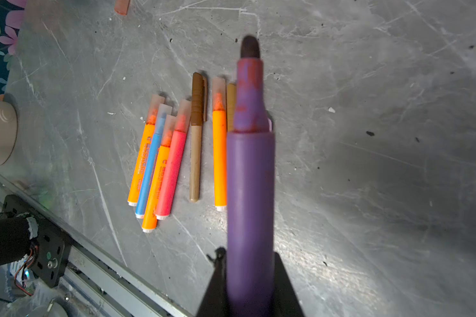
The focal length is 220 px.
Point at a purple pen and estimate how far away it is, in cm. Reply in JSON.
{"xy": [251, 138], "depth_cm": 6.1}
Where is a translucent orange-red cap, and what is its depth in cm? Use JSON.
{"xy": [183, 117], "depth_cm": 25.3}
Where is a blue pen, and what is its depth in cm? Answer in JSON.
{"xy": [164, 109], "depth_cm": 26.5}
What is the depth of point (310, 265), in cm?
19.2
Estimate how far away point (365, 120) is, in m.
0.186
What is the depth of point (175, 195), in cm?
25.8
